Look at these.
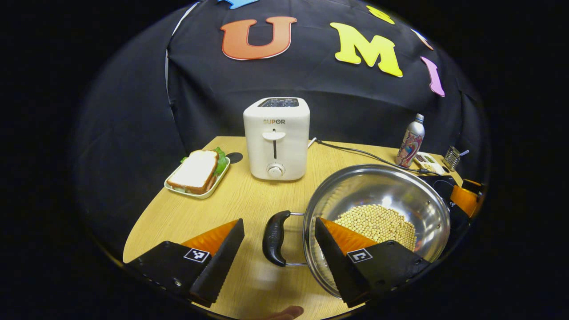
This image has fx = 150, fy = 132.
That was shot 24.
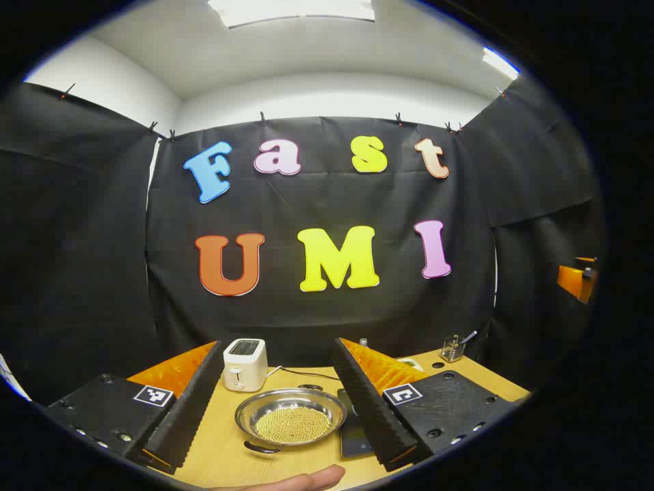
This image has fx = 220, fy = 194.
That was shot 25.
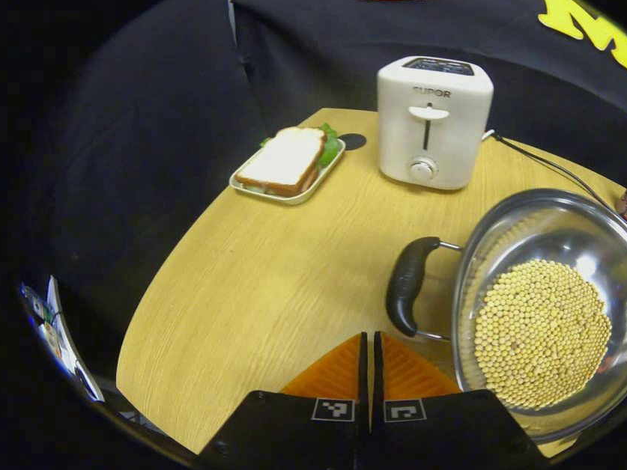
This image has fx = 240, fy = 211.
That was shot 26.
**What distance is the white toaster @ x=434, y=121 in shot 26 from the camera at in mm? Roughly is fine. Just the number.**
182

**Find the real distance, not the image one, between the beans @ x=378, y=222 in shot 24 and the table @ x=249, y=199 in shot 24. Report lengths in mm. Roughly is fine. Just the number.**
232

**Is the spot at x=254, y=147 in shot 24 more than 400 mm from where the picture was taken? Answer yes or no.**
No

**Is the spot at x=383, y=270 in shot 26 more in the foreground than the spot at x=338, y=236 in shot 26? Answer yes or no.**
Yes

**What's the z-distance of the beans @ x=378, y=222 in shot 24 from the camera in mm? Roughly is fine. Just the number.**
179

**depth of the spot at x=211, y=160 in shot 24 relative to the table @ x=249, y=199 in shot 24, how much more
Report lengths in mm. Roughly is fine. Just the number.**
37

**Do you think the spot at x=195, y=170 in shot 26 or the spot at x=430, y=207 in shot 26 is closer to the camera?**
spot at x=430, y=207 in shot 26

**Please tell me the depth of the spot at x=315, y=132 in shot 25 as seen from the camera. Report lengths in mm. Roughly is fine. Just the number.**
1000

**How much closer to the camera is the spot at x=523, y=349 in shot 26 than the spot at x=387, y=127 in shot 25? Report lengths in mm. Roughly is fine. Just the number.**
964

